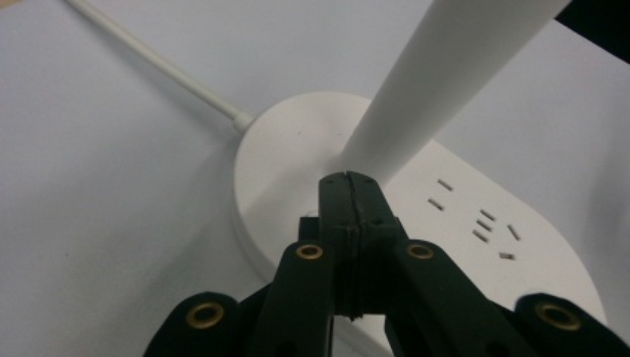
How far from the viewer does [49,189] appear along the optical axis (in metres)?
0.139

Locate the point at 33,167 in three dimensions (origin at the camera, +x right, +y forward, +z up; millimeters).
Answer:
(-125, 142, 5)

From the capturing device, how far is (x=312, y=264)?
0.066m

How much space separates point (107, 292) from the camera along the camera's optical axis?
0.127 meters

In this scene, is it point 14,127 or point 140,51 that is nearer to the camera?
point 14,127

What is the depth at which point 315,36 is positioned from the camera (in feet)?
0.728

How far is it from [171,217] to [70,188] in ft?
0.149

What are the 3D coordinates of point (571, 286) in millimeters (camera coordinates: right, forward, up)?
(116, 144, -49)

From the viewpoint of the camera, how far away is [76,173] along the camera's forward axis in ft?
0.476

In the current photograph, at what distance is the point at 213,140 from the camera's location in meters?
0.168

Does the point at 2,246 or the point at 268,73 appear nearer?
the point at 2,246

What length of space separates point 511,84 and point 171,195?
25.5 centimetres

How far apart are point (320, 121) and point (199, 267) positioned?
0.084 m

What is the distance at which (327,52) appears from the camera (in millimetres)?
218

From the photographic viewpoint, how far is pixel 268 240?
12.2cm

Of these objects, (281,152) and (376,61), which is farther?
(376,61)

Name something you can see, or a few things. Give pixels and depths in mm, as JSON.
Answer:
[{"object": "pole", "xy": [437, 76], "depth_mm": 76}]
